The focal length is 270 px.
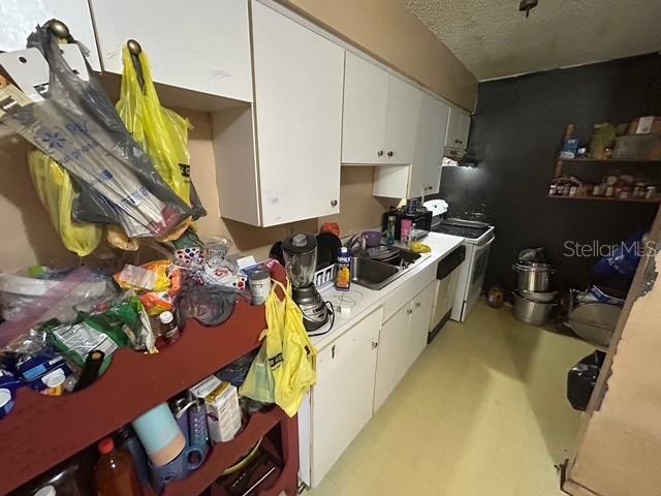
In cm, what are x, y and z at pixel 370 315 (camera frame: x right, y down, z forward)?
(18, 31, 125)

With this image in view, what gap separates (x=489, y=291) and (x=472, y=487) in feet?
6.75

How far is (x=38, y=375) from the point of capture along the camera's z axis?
0.48m

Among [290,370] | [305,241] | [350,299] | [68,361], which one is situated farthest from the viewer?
[350,299]

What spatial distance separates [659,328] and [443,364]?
129cm

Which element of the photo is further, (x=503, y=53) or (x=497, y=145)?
(x=497, y=145)

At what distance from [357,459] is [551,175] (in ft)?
9.18

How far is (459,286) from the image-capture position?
245 cm

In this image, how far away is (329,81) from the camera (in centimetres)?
109

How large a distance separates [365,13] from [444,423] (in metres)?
2.15

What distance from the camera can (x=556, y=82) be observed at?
2309 mm

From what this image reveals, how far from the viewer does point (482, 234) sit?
2504 mm

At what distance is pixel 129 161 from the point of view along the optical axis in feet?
1.93

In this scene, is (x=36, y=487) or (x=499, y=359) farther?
(x=499, y=359)

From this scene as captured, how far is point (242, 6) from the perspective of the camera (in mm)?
792

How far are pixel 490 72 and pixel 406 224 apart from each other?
1610 mm

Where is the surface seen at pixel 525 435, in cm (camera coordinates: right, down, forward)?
(111, 107, 153)

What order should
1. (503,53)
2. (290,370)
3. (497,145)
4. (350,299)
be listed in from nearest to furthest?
(290,370) < (350,299) < (503,53) < (497,145)

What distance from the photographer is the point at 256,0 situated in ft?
2.68

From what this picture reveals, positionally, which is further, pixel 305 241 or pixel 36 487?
pixel 305 241

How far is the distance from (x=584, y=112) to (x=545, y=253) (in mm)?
1249

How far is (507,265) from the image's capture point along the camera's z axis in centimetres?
285

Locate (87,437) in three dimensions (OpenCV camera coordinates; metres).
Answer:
(-0.47, 0.36, 0.52)
